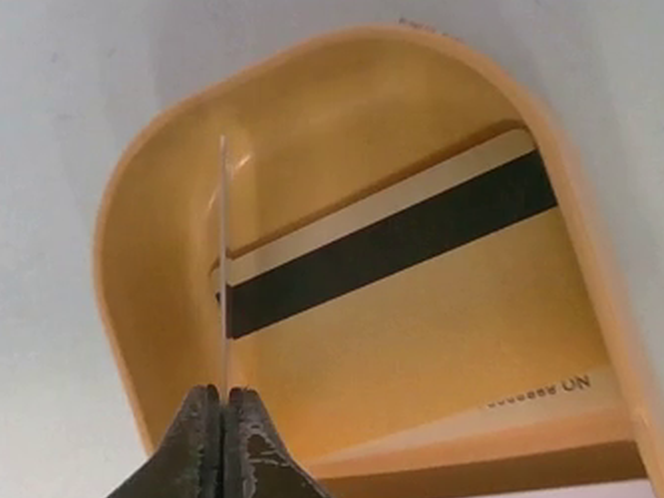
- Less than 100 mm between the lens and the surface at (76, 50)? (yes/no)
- no
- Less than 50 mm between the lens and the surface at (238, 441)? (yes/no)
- no
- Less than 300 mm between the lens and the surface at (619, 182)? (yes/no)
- yes
